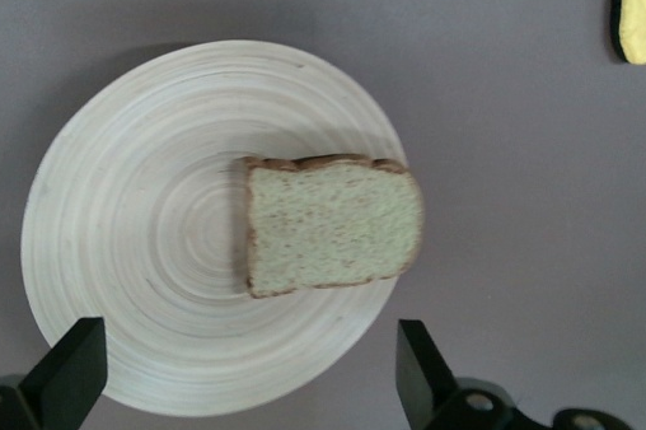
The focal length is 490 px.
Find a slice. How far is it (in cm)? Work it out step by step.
Position in the image: (336, 219)
Edges: (248, 227), (422, 222)
Apparent size = √((422 - 248)² + (227 - 222)²) = 174 px
Actual size ≈ 14.1 cm
Depth = focal length · actual size / apparent size = 490 · 14.1 / 174 = 39.7 cm
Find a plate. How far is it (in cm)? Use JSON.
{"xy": [132, 233], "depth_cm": 36.7}
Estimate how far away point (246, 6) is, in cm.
37.2
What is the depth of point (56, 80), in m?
0.338
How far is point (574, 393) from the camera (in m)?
0.645
